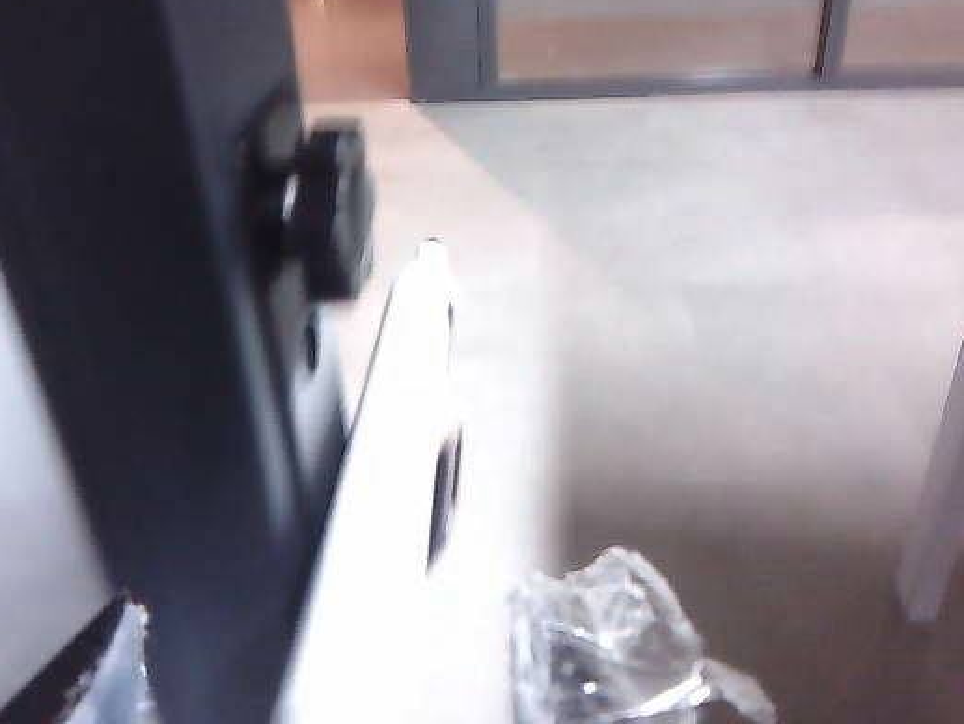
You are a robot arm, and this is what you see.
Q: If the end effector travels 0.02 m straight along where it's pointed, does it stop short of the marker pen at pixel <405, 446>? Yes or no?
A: yes
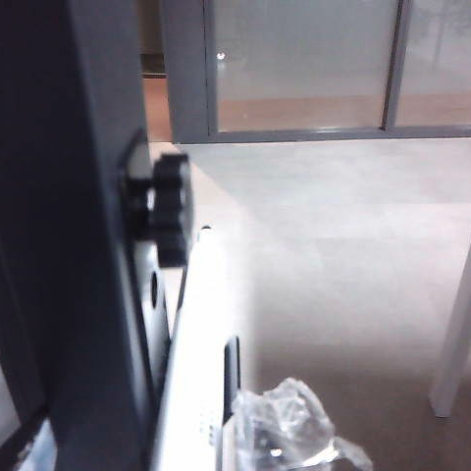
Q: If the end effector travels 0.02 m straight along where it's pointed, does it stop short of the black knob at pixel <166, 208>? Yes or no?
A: no
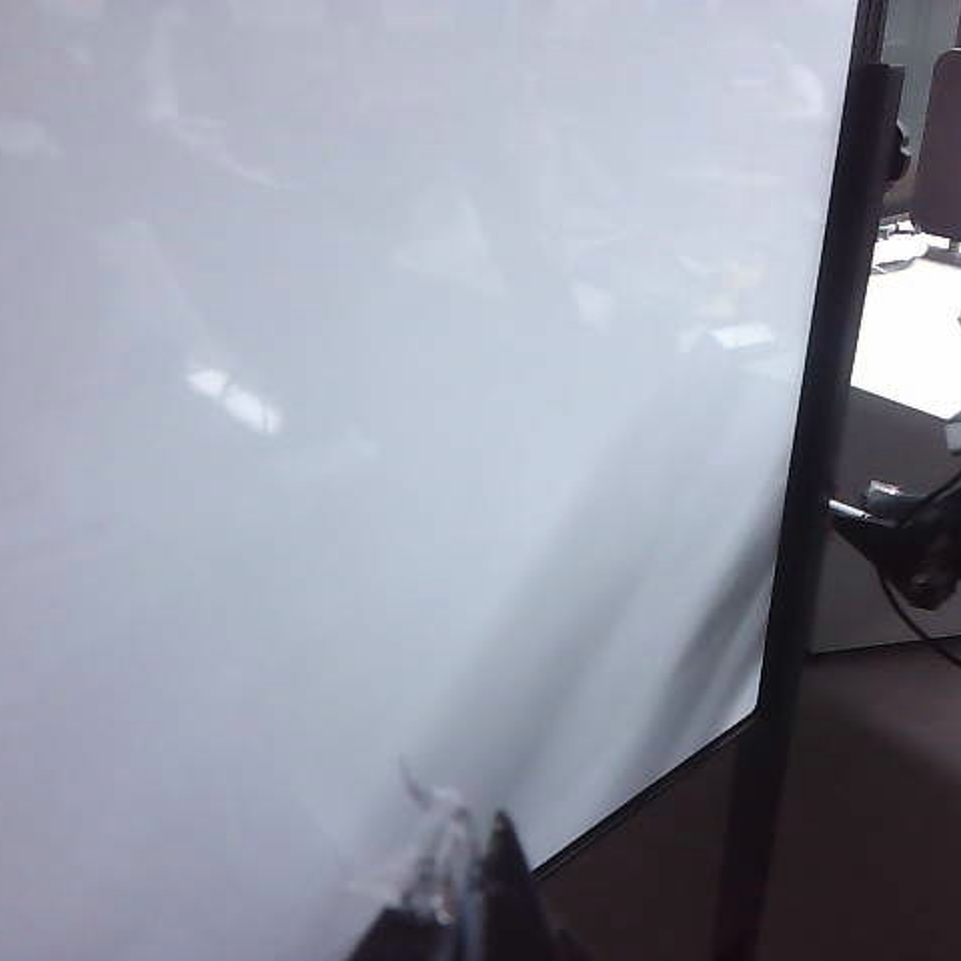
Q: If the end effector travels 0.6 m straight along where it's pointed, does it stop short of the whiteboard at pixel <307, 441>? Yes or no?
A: no
